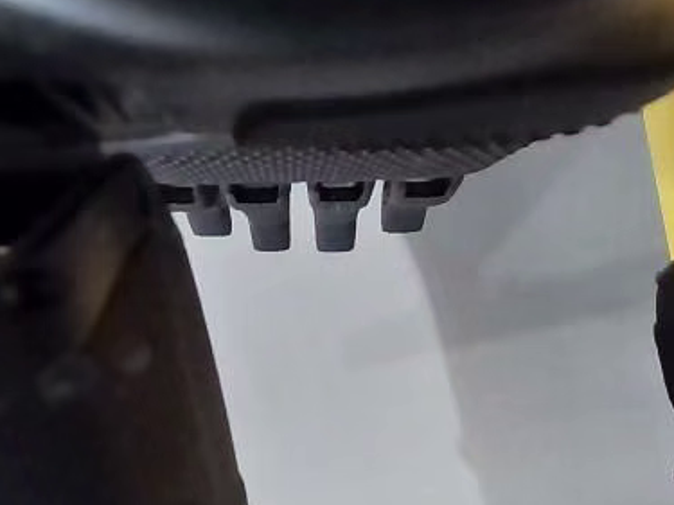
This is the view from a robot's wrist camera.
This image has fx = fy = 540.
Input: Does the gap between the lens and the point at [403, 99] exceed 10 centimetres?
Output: no
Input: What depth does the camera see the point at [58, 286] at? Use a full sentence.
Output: The point at [58, 286] sits 4.5 centimetres from the camera.
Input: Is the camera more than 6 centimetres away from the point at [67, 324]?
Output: no
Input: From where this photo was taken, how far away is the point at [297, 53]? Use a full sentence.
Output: Along the camera's viewing axis, the point at [297, 53] is 5.5 centimetres out.
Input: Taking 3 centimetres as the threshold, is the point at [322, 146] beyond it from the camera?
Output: yes
